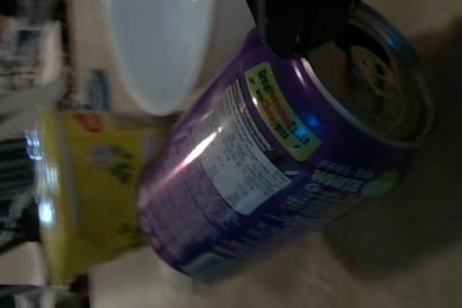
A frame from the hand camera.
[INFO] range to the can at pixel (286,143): 12.9 centimeters
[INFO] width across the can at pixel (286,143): 6.1 centimeters
